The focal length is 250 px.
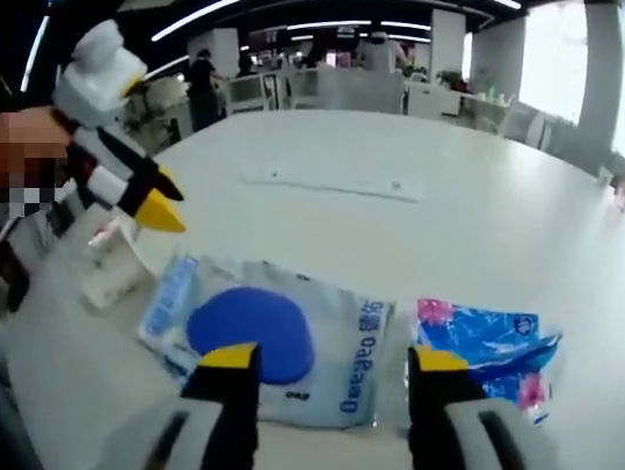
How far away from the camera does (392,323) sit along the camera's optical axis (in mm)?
180

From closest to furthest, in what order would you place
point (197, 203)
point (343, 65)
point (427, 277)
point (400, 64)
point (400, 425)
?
point (400, 425)
point (427, 277)
point (197, 203)
point (400, 64)
point (343, 65)

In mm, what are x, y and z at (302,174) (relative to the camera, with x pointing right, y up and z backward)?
(-18, 99, -393)

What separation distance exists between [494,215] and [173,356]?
417 mm

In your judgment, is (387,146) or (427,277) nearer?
(427,277)

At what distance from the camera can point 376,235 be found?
26.5cm

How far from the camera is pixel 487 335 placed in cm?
14.4

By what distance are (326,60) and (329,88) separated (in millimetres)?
1727

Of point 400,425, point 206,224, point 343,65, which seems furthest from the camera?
point 343,65

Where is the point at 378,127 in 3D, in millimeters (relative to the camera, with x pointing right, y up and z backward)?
(181, 305, -618)

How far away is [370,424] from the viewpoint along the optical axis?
11.9 centimetres

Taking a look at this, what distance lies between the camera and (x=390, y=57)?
181.5cm

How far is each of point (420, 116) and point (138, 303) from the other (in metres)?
3.011

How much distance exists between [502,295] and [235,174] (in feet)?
1.445

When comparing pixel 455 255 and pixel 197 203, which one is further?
pixel 197 203

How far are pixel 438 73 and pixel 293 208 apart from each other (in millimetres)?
3469

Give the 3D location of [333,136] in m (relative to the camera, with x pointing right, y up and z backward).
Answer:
(0.048, 0.240, -0.555)

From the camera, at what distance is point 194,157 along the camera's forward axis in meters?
0.546

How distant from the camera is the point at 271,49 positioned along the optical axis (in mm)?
2664

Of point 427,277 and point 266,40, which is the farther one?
point 266,40

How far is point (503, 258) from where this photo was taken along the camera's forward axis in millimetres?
217

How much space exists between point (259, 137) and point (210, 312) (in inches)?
20.68

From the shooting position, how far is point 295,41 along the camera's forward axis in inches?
106.93
